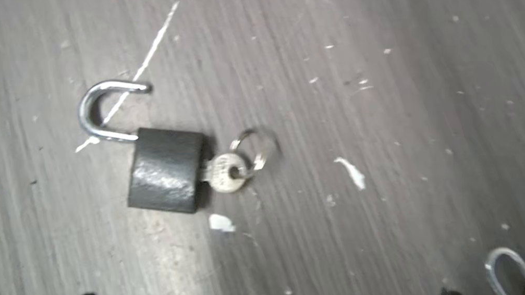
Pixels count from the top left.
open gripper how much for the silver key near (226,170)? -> About 1.7 cm.
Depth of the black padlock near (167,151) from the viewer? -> About 14.6 cm.
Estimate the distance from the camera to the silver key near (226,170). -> About 15.1 cm.
